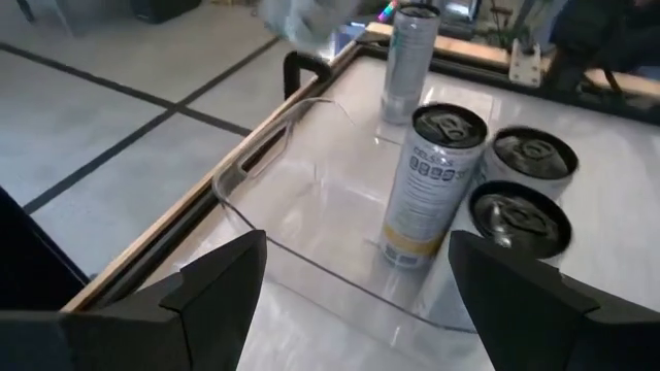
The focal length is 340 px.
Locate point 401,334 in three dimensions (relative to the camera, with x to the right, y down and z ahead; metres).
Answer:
(0.060, 0.127, 0.289)

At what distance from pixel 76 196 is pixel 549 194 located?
1.97m

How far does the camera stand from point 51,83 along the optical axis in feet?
7.68

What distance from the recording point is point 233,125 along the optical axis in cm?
203.9

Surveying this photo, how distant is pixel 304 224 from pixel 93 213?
1587mm

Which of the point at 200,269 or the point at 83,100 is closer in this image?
the point at 200,269

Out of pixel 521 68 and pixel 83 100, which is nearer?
pixel 521 68

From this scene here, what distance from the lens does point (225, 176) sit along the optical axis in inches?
16.03

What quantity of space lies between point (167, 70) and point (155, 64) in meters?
0.16

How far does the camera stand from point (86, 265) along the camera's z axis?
4.410ft

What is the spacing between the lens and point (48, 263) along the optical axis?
0.81 m

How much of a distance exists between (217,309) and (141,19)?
12.841 ft

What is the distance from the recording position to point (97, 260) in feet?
4.48

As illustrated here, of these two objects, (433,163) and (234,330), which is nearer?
(234,330)

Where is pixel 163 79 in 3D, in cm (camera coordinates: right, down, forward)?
(-122.8, -79.0, 241.2)

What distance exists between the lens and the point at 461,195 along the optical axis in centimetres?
25.4

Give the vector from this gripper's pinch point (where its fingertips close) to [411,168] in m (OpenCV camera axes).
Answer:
(0.048, -0.034, 0.136)

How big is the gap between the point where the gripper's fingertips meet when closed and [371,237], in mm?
256

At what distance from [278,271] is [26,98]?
2810 mm

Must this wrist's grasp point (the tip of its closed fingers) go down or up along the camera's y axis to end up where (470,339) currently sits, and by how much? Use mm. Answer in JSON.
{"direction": "down", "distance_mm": 86}

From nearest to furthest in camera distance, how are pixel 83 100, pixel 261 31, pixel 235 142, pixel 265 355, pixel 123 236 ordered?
pixel 265 355, pixel 123 236, pixel 235 142, pixel 83 100, pixel 261 31

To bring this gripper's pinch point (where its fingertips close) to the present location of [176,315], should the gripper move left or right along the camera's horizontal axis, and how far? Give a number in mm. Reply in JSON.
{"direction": "left", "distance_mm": 37}

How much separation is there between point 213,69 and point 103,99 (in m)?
0.77

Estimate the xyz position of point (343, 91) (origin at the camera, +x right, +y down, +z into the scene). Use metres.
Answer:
(0.020, -0.167, 0.575)

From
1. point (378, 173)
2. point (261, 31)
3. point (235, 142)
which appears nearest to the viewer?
point (378, 173)

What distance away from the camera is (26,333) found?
35 mm

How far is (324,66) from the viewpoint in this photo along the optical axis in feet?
1.86
